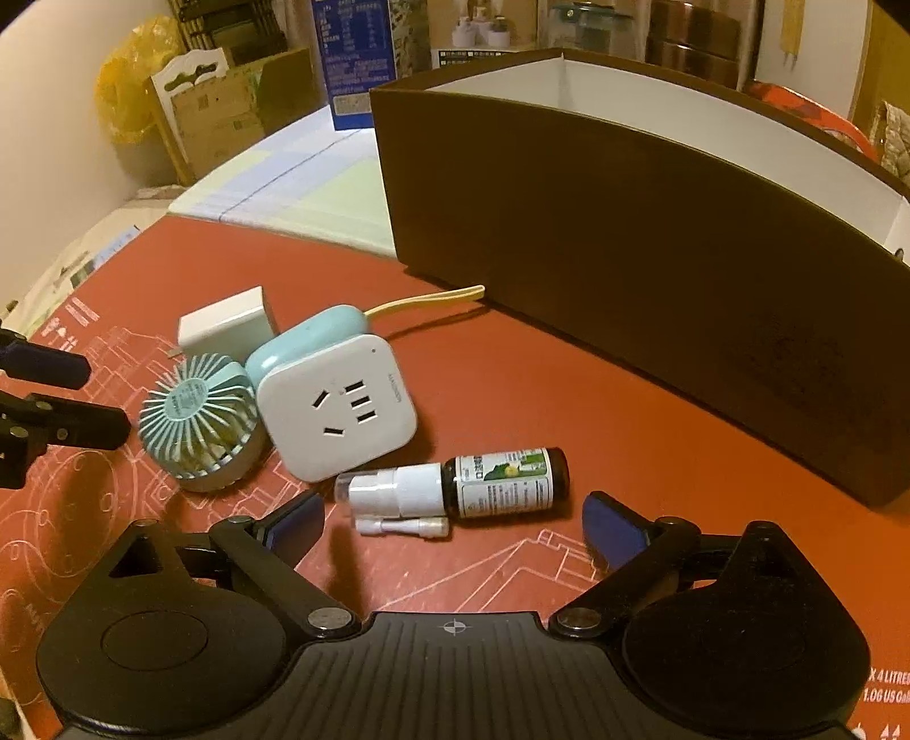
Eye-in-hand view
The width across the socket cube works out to 5.6 cm.
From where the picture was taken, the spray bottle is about 15.2 cm away.
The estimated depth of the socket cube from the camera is 15.8 cm.
